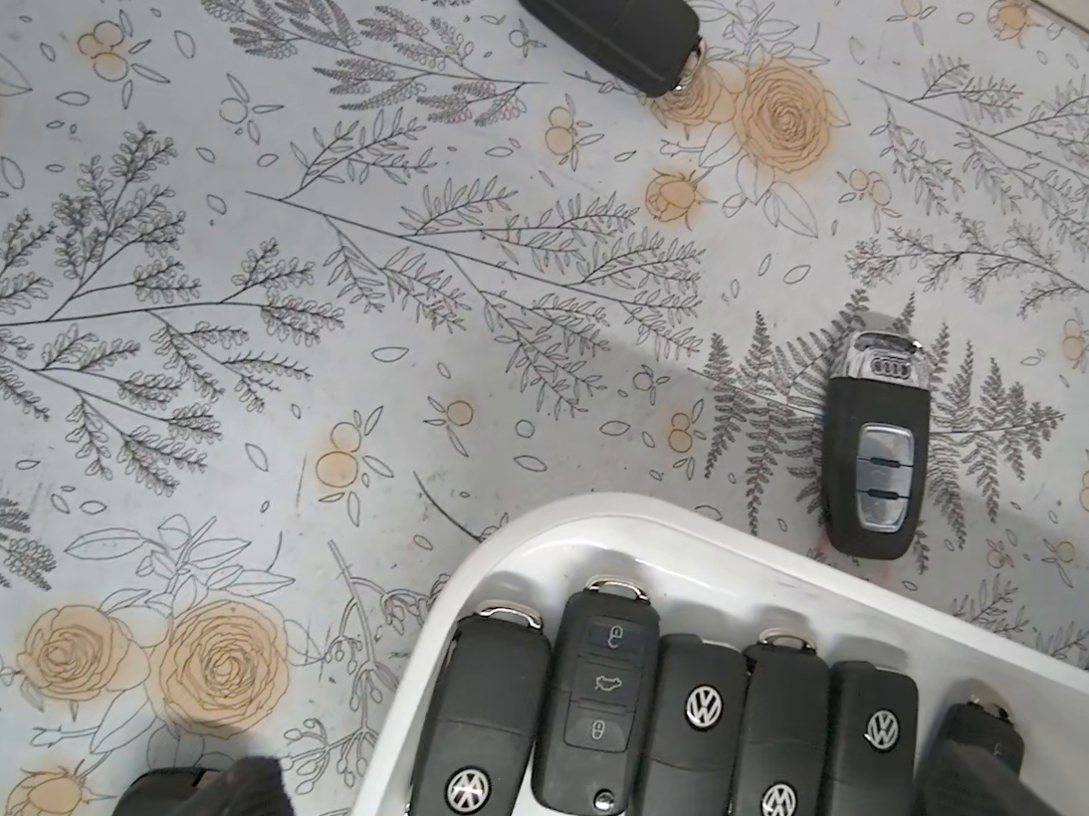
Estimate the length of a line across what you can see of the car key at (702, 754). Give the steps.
Real size ~ 3.0 cm
Edge pixels: (647, 744), (734, 761)
Size in the image = sqrt((734 - 647)**2 + (761 - 744)**2) = 89 px
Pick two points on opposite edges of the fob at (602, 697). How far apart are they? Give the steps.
Real size ~ 3.3 cm
Edge pixels: (547, 688), (650, 706)
Size in the image = sqrt((650 - 547)**2 + (706 - 688)**2) = 105 px
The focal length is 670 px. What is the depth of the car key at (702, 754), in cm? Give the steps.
Distance from the camera = focal length * real size / size in the image = 670 * 3.0 / 89 = 22.6 cm
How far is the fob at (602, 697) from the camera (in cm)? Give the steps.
Distance from the camera = focal length * real size / size in the image = 670 * 3.3 / 105 = 21.1 cm
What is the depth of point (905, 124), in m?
0.272
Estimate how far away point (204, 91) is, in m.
0.216
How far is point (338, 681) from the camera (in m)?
0.214
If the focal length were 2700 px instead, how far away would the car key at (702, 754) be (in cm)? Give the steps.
Distance from the camera = focal length * real size / size in the image = 2700 * 3.0 / 89 = 91.0 cm
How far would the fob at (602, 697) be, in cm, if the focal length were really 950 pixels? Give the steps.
Distance from the camera = focal length * real size / size in the image = 950 * 3.3 / 105 = 29.9 cm
